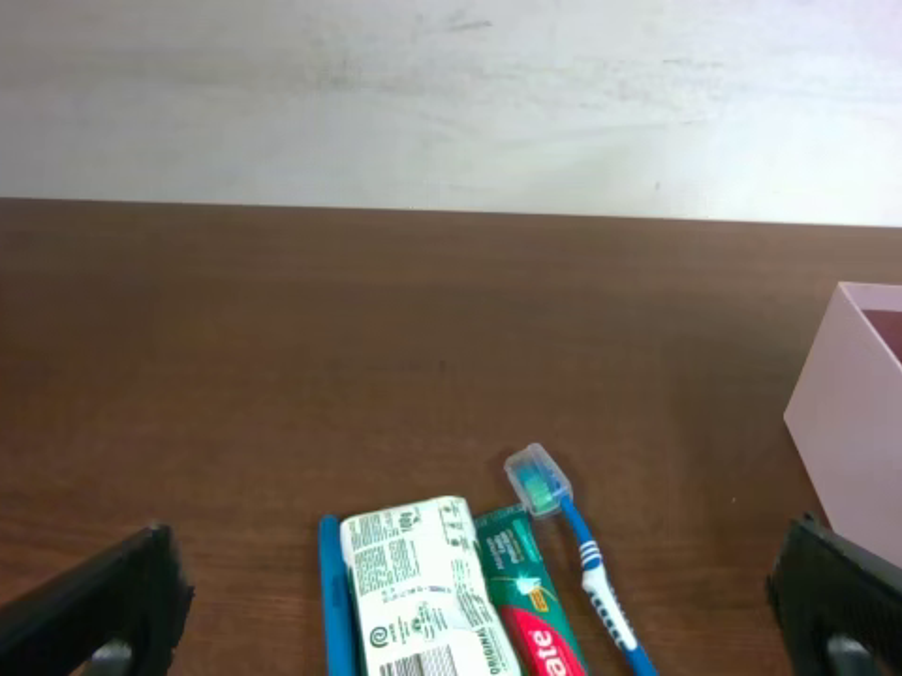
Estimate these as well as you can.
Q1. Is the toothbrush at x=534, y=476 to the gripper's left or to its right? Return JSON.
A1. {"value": "right"}

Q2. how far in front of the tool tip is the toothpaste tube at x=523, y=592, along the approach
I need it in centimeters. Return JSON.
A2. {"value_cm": 10.7}

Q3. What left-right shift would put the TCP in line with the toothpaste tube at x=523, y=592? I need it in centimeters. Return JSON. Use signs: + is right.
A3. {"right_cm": 1.6}

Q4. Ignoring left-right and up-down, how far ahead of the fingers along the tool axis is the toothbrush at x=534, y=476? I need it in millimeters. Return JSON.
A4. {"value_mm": 173}

